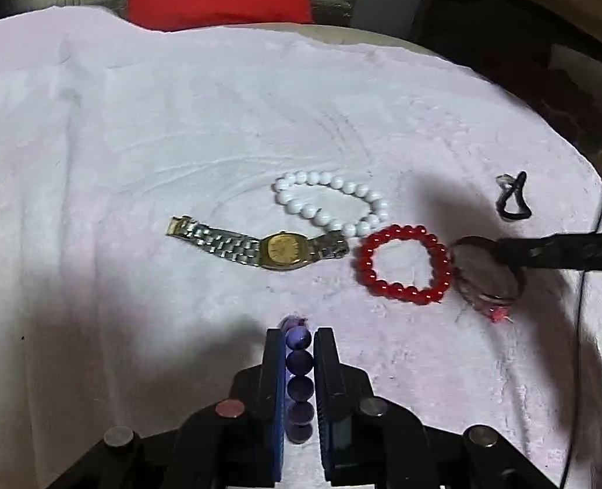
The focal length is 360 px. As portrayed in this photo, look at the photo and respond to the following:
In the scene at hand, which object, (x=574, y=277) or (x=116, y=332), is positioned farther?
(x=574, y=277)

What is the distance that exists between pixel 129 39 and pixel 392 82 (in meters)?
0.39

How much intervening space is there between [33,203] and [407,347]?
0.922 feet

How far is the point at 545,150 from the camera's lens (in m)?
0.39

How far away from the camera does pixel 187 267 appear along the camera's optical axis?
0.663ft

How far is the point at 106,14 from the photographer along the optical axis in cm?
44.9

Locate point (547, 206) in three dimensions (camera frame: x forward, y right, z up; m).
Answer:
(0.309, 0.258, 0.040)

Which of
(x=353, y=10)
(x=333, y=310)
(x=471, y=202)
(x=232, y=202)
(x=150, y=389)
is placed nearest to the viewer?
(x=150, y=389)

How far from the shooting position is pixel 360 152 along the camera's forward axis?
0.29 metres

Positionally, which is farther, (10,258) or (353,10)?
(353,10)

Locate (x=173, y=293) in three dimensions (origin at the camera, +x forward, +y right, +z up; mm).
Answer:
(190, -71, -27)

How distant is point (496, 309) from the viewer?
0.21 metres

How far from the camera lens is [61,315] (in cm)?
16.9

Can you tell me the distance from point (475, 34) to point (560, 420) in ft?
3.39

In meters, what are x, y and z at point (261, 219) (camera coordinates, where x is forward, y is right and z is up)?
(0.230, -0.025, 0.016)

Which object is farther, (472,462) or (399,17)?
(399,17)

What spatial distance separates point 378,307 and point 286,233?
72 millimetres

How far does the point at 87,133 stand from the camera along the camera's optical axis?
0.906 feet

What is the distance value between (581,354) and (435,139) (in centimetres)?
24.7

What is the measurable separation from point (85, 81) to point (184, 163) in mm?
237

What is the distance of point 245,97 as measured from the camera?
33.6 cm

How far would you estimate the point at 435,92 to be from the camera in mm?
420

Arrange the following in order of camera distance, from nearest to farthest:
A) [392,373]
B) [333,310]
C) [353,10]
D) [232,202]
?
[392,373]
[333,310]
[232,202]
[353,10]
